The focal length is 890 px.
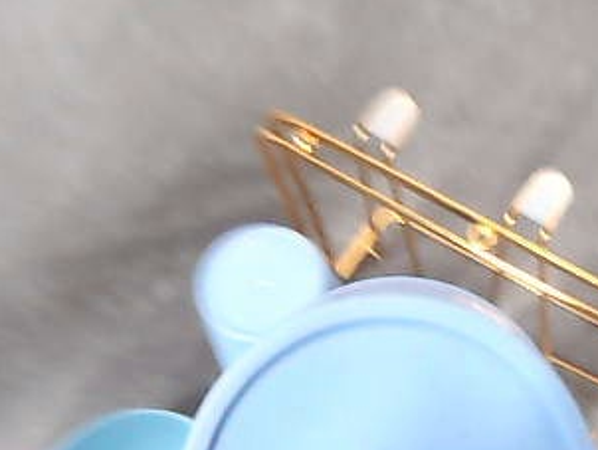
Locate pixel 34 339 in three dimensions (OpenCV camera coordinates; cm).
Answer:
(-16.6, 7.3, 58.0)

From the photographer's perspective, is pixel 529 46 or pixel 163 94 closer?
pixel 529 46

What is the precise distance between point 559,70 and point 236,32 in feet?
0.750

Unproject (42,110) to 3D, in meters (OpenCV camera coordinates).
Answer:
(-0.180, -0.080, 0.667)

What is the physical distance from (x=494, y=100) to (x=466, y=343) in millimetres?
492

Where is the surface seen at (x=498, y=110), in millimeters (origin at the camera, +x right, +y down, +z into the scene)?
(128, -74, 576)

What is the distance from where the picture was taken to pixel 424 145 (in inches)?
22.74

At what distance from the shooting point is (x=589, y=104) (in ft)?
1.847

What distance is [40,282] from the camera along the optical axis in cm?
60.0

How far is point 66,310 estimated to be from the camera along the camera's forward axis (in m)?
0.585

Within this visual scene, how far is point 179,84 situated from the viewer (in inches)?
25.49

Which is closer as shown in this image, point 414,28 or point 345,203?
point 345,203

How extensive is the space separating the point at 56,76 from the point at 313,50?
0.190 metres

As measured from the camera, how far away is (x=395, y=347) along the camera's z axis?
0.366 ft

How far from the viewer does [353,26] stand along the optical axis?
634mm

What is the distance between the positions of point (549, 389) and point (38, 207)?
561 mm

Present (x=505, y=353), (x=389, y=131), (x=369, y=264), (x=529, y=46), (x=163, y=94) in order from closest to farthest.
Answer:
(x=505, y=353)
(x=389, y=131)
(x=369, y=264)
(x=529, y=46)
(x=163, y=94)

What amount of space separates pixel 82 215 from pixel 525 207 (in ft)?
1.115

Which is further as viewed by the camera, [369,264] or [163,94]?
[163,94]

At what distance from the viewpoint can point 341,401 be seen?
11.2 centimetres

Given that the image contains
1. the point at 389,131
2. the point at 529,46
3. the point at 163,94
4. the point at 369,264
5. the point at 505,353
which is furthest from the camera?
the point at 163,94

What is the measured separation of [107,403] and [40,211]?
0.152m

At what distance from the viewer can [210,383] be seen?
537 millimetres
